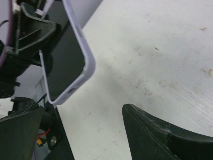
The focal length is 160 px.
If we only count the gripper's forward direction, how far is the case at <72, 61> from the fingertips?
1: 41 mm
2: 63 mm
3: 98 mm
4: 151 mm
1

